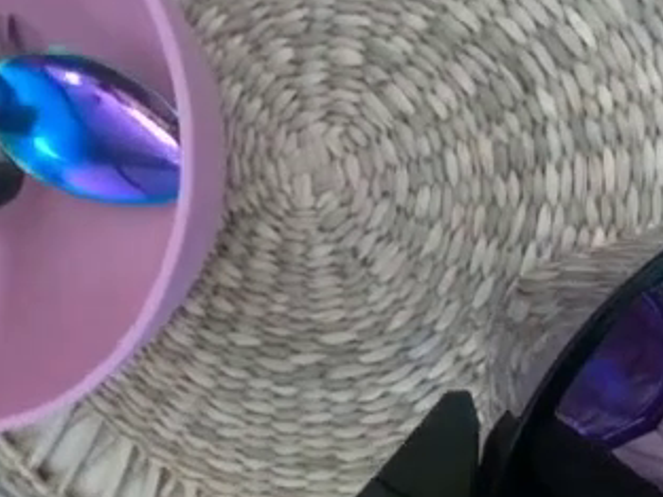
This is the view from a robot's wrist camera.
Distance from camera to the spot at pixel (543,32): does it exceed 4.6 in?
Yes
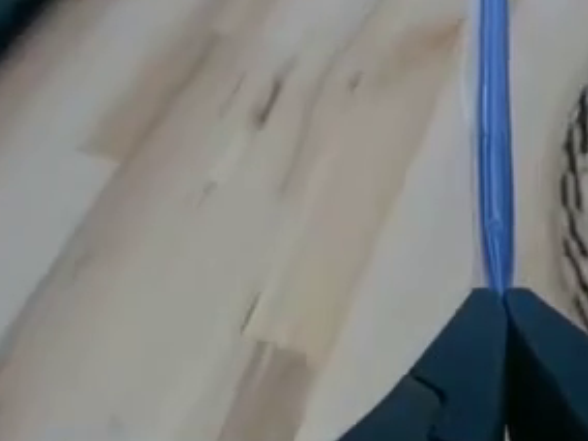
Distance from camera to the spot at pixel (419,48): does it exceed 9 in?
Yes
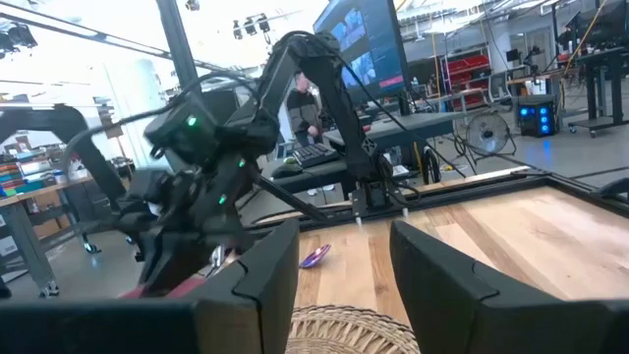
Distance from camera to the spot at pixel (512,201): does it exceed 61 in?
No
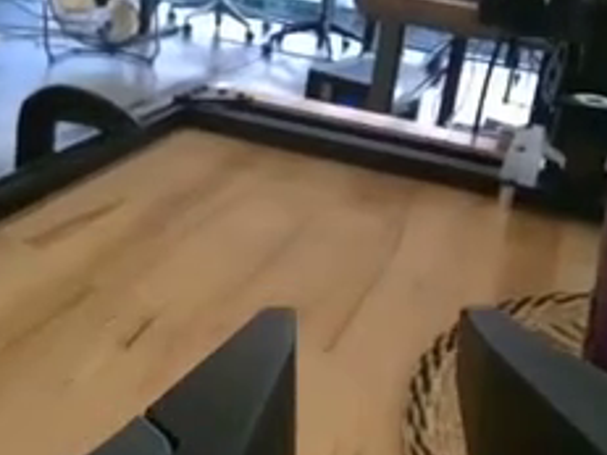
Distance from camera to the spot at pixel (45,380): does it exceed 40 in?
No
